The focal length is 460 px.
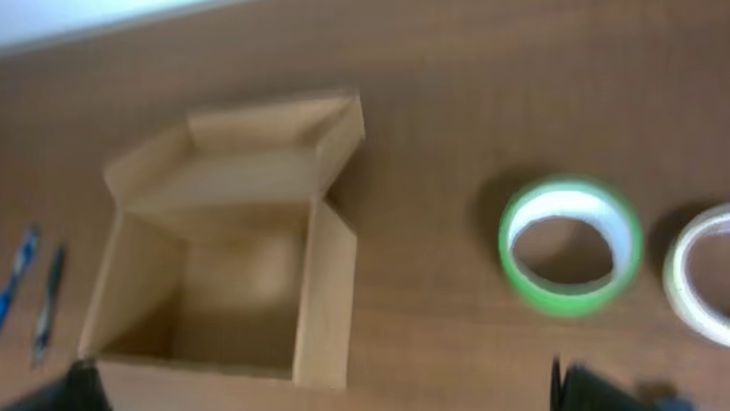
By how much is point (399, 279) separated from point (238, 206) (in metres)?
0.151

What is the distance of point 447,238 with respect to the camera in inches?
15.94

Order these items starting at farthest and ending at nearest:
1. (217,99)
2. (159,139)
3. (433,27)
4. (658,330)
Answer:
(217,99)
(433,27)
(159,139)
(658,330)

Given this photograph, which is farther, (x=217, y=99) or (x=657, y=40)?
(x=217, y=99)

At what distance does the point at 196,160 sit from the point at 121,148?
5.64 inches

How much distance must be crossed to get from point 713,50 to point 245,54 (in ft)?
1.536

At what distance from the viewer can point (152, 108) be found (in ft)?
1.889

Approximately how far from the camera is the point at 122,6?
0.644 metres

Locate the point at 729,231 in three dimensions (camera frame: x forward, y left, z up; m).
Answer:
(0.348, -0.263, -0.019)

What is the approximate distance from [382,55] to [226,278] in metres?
0.286

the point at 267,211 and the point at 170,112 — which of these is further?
the point at 170,112

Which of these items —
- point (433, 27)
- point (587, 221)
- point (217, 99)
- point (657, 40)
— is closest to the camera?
point (587, 221)

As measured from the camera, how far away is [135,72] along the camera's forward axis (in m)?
0.612

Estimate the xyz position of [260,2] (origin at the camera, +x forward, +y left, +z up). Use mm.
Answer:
(591, 136, 263)

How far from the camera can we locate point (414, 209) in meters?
0.424

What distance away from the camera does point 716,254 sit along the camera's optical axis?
0.346m

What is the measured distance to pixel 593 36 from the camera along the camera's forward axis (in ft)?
1.442

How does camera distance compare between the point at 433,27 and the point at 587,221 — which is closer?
the point at 587,221

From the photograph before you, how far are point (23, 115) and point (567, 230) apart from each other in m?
0.743

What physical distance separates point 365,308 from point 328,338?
69mm

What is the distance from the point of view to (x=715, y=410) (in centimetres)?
31.2

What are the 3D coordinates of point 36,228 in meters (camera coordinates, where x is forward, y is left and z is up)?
(0.556, 0.421, -0.030)

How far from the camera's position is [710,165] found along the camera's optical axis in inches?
14.58
